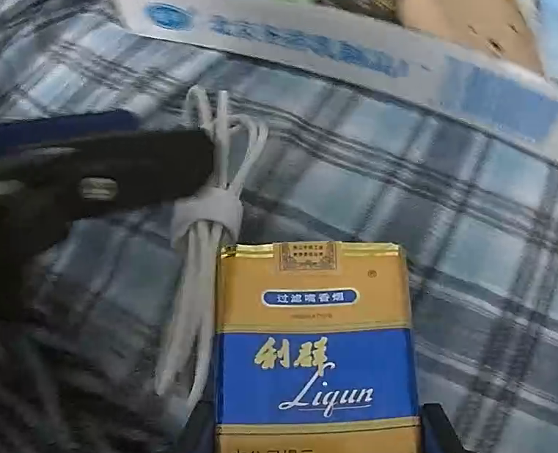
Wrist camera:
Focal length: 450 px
Question: Which of point (5, 122) and point (554, 177) is at the front, depth-wise?
Answer: Point (5, 122).

Question: If I'm looking through this camera, how far away is point (22, 12) in centimetres? A rough figure will do.
Answer: 26 centimetres.

Question: How much more depth does point (281, 105) have than point (490, 204) in centimetres? A rough figure will do.
Answer: 3 centimetres.

Question: Give an estimate of the distance between point (554, 177) and point (22, 12). Use centimetres. A rough figure will do.
Answer: 34 centimetres.

Question: Which object, point (282, 131) or point (487, 292), has more distance to the camera?
Answer: Point (282, 131).

